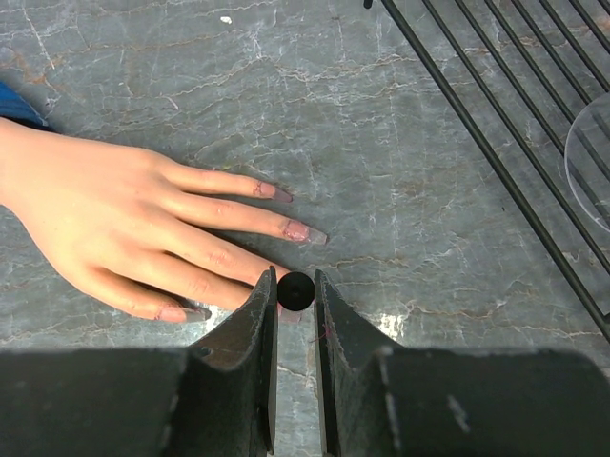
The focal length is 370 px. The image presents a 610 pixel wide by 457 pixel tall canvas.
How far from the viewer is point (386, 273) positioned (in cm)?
20.8

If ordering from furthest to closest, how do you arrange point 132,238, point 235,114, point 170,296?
point 235,114
point 170,296
point 132,238

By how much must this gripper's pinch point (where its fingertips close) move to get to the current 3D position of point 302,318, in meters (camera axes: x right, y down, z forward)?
(0.002, 0.029, 0.060)

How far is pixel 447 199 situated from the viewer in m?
0.21

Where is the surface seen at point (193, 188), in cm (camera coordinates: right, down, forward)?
(-6.0, -2.3, 20.5)

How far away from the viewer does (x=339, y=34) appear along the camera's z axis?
233mm

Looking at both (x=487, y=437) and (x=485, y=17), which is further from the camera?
(x=485, y=17)

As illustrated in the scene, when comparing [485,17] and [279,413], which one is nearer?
[279,413]

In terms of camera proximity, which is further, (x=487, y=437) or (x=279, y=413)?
(x=279, y=413)

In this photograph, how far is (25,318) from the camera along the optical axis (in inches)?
8.91

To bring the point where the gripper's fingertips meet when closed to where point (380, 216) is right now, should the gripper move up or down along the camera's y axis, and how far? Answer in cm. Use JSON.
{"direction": "up", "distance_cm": 2.8}

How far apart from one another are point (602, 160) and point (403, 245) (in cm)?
10.6

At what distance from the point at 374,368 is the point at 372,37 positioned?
236 mm

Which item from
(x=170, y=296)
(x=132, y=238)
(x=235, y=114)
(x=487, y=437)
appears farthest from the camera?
(x=235, y=114)

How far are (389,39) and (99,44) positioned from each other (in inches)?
7.61

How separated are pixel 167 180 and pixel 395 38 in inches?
6.36

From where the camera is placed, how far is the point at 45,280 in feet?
0.75

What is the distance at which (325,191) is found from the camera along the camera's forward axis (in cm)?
21.8

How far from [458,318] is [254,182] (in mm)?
135

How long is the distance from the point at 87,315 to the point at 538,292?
0.845 feet

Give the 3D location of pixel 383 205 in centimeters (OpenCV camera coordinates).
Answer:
(4.6, -1.4, 21.4)

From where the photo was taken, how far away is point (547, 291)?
0.20 m

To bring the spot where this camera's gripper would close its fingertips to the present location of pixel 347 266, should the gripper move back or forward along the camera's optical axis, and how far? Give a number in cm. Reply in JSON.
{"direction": "forward", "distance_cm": 6.2}

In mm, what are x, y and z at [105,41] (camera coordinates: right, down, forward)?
(-134, -128, 251)

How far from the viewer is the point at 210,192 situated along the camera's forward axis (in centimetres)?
20.9

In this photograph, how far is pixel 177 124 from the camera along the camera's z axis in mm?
235

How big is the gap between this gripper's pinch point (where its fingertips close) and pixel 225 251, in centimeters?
5.9
